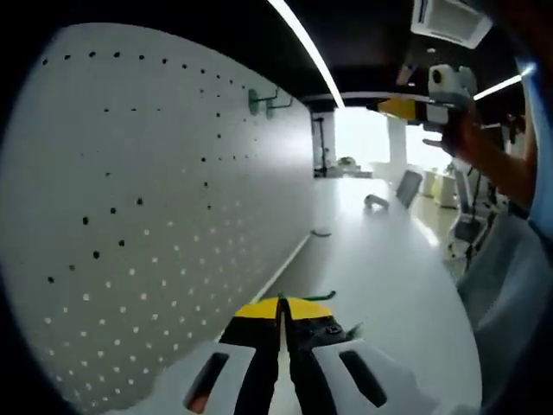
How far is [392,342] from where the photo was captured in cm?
16.5

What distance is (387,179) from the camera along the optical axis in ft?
15.598

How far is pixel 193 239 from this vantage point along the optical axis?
0.565ft

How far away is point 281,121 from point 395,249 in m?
0.410

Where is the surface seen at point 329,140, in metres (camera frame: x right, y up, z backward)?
(1.450, 2.058, -4.922)

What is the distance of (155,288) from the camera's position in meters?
0.130

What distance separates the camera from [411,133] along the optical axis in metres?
4.103

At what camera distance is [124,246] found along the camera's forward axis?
0.343ft

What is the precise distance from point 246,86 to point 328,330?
0.932 ft

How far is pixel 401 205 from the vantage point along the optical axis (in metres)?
0.782

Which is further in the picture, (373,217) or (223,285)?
(373,217)

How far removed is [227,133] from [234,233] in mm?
127

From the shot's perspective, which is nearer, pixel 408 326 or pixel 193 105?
pixel 193 105

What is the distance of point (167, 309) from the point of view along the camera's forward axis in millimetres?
138

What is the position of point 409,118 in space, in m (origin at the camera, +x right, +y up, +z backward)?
(0.151, 0.109, -0.154)

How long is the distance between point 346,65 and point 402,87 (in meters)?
1.819

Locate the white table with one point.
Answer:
(371, 259)

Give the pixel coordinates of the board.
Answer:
(262,101)

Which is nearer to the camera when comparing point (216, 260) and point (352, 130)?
point (216, 260)
